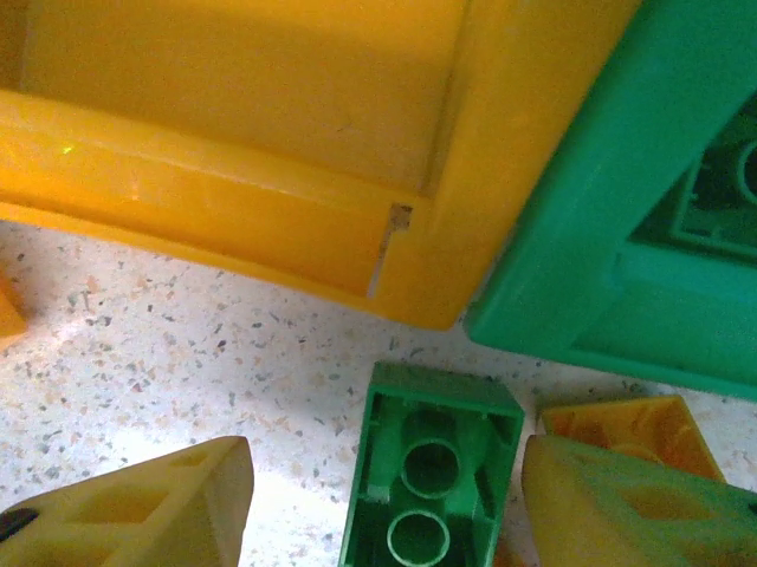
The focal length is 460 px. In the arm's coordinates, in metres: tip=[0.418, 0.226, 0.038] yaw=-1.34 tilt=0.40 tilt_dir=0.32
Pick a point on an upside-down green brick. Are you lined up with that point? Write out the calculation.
Upside-down green brick: pixel (428, 473)
Going straight down, the gripper lands at: (388, 446)
Offset right in the image ≈ 0.009 m
Offset up in the image ≈ -0.005 m
Image right, in the arm's axes = (cos(yaw), sin(yaw)) = (cos(-1.34), sin(-1.34)) = (0.229, -0.973)
Image up, in the arm's axes = (-sin(yaw), cos(yaw)) = (0.973, 0.229)
Move = offset right × image right + offset up × image up = 0.009 × (0.229, -0.973) + (-0.005) × (0.973, 0.229) = (-0.003, -0.010) m
Goal = tip + move = (0.418, 0.226) + (-0.003, -0.010) = (0.415, 0.216) m
Length of the move = √((-0.003)² + (-0.010)²) = 0.010 m
Lined up (within 0.02 m)? 0.010 < 0.02, so yes
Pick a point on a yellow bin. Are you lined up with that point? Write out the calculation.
Yellow bin: pixel (237, 106)
Going straight down, the gripper lands at: (388, 446)
Offset right in the image ≈ -0.035 m
Offset up in the image ≈ 0.076 m
Image right, in the arm's axes = (cos(yaw), sin(yaw)) = (cos(-1.34), sin(-1.34)) = (0.229, -0.973)
Image up, in the arm's axes = (-sin(yaw), cos(yaw)) = (0.973, 0.229)
Move = offset right × image right + offset up × image up = -0.035 × (0.229, -0.973) + 0.076 × (0.973, 0.229) = (0.066, 0.051) m
Goal = tip + move = (0.418, 0.226) + (0.066, 0.051) = (0.484, 0.277) m
Length of the move = √(0.066² + 0.051²) = 0.083 m
Lined up (within 0.02 m)? 0.083 ≥ 0.02, so no
